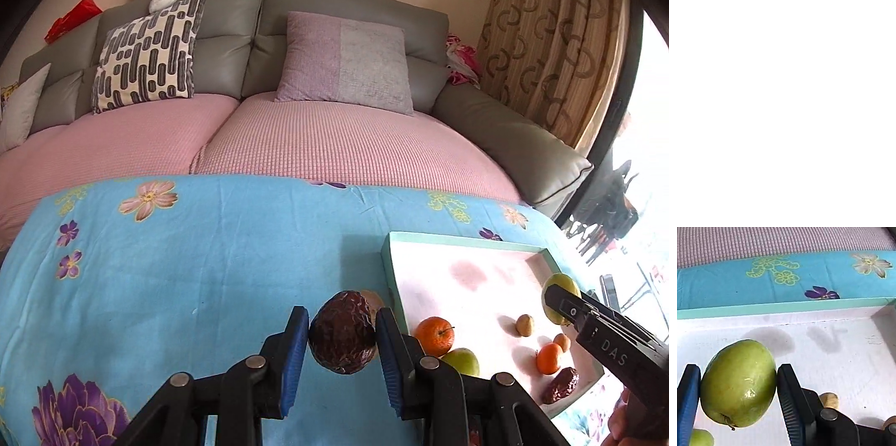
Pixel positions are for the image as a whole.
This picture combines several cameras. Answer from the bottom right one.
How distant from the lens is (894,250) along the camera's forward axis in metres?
0.48

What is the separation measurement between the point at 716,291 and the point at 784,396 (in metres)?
0.24

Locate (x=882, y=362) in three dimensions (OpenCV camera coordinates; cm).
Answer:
(11.0, 3.1, 25.4)

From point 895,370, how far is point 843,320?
0.09 m

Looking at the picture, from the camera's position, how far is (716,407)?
0.329 ft

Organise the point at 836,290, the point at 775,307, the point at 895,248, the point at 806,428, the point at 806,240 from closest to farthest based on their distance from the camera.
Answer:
the point at 806,428 → the point at 775,307 → the point at 836,290 → the point at 806,240 → the point at 895,248

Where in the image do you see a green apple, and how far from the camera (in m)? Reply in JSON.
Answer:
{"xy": [738, 384], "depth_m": 0.104}

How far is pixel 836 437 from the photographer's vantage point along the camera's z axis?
7.2 centimetres

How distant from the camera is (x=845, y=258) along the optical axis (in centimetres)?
38.1

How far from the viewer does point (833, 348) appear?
0.26 meters

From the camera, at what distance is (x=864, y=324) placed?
289 millimetres

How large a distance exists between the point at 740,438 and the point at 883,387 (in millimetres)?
152

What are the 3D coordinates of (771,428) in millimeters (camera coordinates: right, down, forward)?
(-10, 82, 199)

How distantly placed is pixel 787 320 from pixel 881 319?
0.13 meters

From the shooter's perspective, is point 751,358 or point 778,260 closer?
point 751,358

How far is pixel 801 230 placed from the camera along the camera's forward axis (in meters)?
0.43

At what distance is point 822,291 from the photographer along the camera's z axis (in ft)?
1.05

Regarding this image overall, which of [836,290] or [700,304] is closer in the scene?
[700,304]
